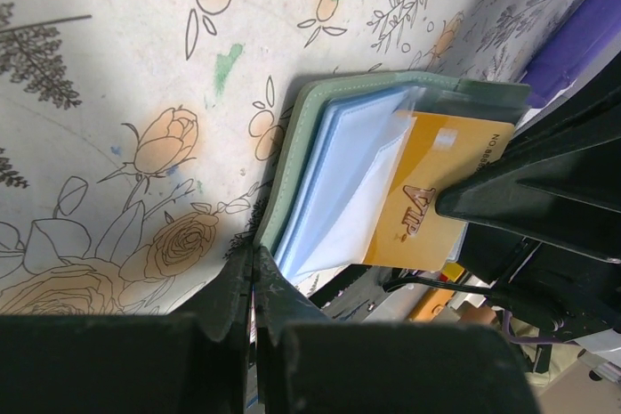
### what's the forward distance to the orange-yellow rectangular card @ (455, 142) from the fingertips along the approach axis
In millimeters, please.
44 mm.

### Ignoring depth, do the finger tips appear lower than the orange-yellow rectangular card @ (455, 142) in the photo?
Yes.

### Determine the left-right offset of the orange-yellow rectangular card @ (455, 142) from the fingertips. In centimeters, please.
Right 9 cm.

